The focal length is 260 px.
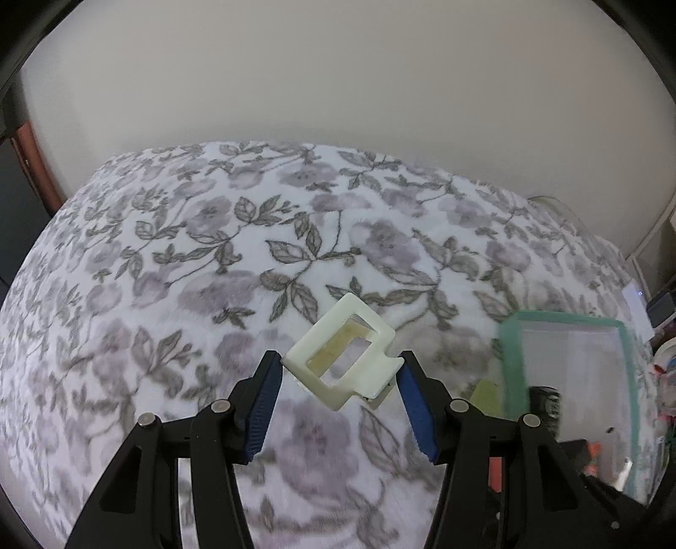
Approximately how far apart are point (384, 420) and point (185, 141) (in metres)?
0.596

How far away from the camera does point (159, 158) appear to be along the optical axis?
1.228ft

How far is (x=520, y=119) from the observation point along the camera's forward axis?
25.6 cm

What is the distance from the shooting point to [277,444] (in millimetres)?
157

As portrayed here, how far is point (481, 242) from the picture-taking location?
0.876ft

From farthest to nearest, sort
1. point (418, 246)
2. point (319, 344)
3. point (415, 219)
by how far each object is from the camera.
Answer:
point (415, 219), point (418, 246), point (319, 344)

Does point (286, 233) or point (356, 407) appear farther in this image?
point (286, 233)

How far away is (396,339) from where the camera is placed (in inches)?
8.04

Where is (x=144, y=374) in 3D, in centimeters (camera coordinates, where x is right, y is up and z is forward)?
(-16.8, -7.4, 17.2)

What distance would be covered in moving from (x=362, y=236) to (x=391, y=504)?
0.795 feet

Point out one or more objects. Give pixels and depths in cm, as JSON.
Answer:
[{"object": "plain pale wall", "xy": [338, 85], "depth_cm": 30.0}, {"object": "bedspread", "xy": [211, 253], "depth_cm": 24.6}]

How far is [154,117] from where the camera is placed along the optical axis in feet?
1.208

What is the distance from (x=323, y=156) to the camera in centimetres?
34.7

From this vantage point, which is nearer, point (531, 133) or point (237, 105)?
point (531, 133)

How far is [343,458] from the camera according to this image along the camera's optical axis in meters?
0.154

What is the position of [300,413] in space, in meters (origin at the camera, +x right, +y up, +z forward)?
(-0.026, -0.088, 0.171)

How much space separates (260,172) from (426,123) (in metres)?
0.259

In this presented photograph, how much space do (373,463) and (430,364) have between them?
0.293ft
